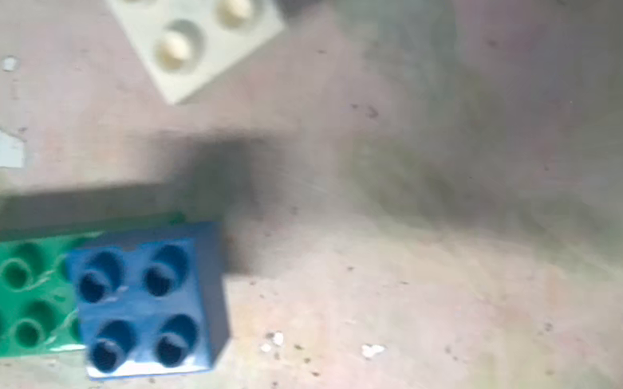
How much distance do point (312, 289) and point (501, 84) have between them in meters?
0.081

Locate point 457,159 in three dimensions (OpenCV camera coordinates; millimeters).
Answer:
(44, -10, 159)

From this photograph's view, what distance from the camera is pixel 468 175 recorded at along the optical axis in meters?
0.159

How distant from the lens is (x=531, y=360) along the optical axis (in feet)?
0.546

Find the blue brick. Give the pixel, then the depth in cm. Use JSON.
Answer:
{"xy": [144, 300], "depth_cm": 13.5}

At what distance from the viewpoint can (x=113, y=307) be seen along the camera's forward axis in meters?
0.136

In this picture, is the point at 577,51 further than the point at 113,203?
No

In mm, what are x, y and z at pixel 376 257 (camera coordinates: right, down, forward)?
(20, 18, 166)

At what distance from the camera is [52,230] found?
0.176m

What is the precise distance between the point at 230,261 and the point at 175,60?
2.68 inches

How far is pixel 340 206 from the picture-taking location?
165 mm

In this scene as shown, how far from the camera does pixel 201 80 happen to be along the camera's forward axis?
0.409 feet

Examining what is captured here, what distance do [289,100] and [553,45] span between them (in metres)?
0.078

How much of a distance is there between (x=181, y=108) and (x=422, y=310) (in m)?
0.094

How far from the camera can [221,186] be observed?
16.8 cm

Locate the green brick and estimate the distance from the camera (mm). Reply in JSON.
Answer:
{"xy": [5, 297], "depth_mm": 160}

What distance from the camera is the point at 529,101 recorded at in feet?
0.506
